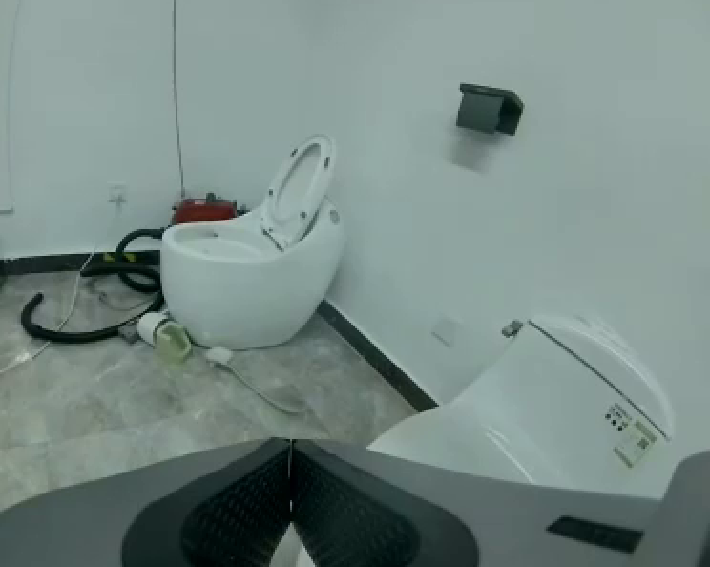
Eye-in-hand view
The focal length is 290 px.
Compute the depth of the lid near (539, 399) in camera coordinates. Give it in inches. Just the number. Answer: 21.1
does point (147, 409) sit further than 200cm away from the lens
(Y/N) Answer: N
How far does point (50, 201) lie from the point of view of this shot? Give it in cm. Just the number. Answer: 83.7
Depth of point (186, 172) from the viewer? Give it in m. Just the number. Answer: 1.249
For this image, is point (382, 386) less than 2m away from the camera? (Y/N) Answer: Y
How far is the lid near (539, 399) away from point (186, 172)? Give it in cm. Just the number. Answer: 163.5
